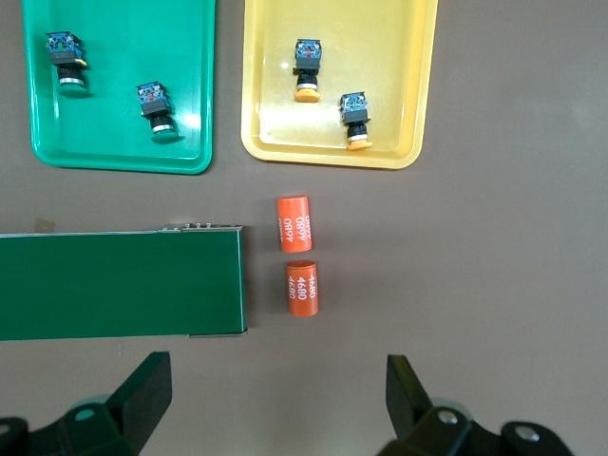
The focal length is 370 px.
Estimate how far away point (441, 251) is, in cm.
59.6
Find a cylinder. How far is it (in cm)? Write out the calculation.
Pixel: (302, 290)
Endpoints: (302, 260), (302, 316)
Apparent size = 316 − 260 = 56 px
True size ≈ 8.5 cm
Distance = focal length × true size / apparent size = 370 × 8.5 / 56 = 56.2 cm
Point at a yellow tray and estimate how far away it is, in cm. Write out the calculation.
Pixel: (376, 43)
Endpoints: (243, 77), (427, 85)
Apparent size = √((427 − 243)² + (85 − 77)²) = 184 px
True size ≈ 26.6 cm
Distance = focal length × true size / apparent size = 370 × 26.6 / 184 = 53.5 cm
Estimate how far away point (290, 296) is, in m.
0.562
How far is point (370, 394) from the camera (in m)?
0.633
